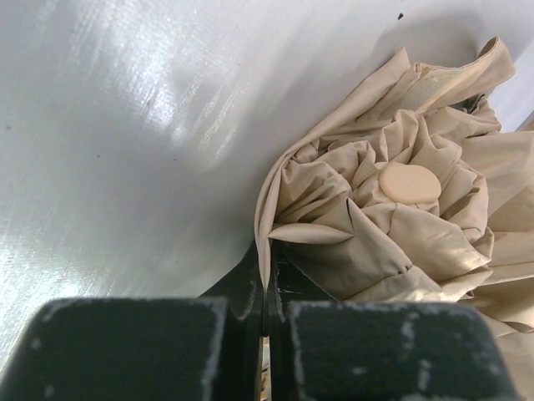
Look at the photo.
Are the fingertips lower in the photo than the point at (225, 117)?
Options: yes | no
yes
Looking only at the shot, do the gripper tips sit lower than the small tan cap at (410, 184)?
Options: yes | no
yes
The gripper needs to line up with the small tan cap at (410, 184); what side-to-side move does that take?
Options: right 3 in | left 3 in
right 3 in
